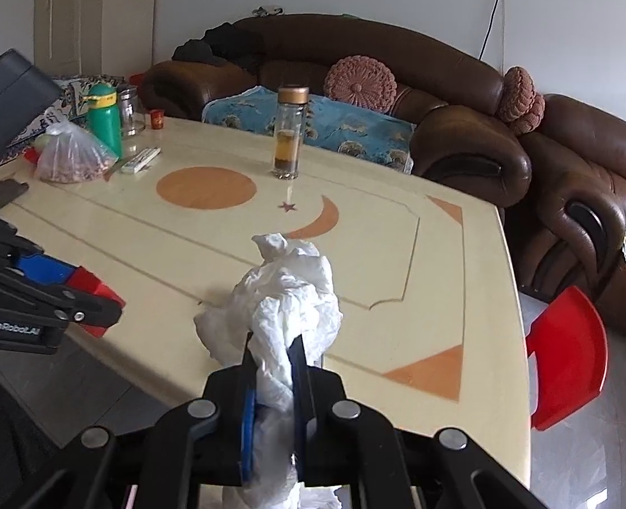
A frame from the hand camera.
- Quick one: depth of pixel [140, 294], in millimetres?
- 406 millimetres
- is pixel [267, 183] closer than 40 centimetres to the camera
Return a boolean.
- False
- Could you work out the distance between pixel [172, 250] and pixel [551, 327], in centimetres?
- 74.1 centimetres
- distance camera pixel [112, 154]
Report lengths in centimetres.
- 64.7 centimetres
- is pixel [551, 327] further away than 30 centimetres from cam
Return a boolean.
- True
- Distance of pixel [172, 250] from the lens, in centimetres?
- 49.0 centimetres
